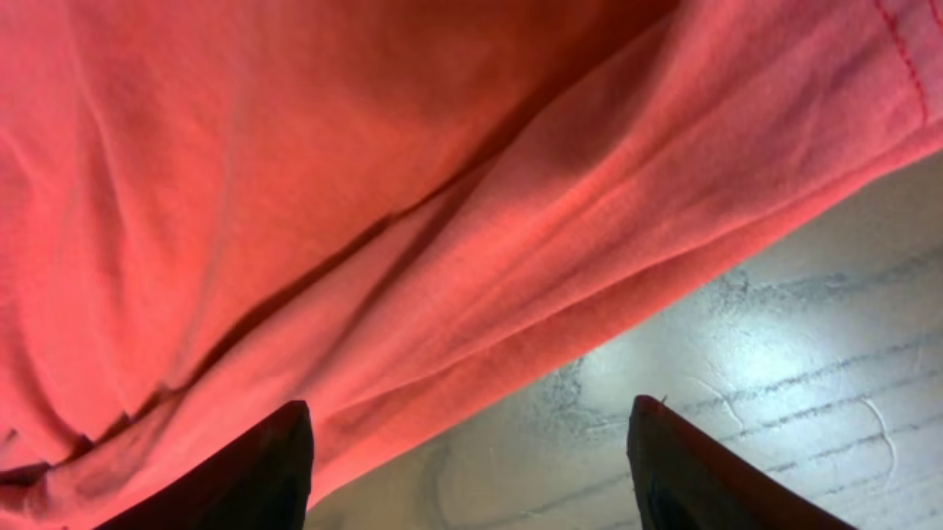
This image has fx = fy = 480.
[request] Determine the lateral and vertical displacement of the end effector required to align it with the red cloth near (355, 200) in the gripper frame. (Unit: cm) Positive means right and up.
[reply] [-4.0, 2.0]
[request] How far should the end effector advance along its axis to be level with the red cloth, in cm?
[reply] 9.3
